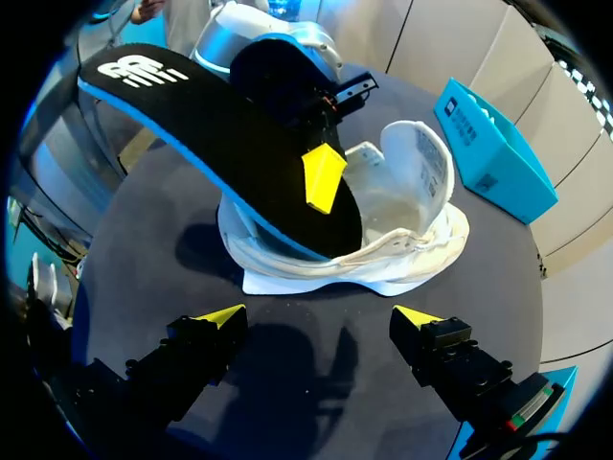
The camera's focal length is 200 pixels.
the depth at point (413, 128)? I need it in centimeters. 10.6 cm
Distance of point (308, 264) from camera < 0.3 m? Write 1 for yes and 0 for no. 1
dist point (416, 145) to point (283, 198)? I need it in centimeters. 9.3 cm
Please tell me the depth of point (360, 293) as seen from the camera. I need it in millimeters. 213 mm
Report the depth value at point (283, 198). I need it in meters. 0.100 m
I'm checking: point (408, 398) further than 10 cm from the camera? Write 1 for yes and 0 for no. 1
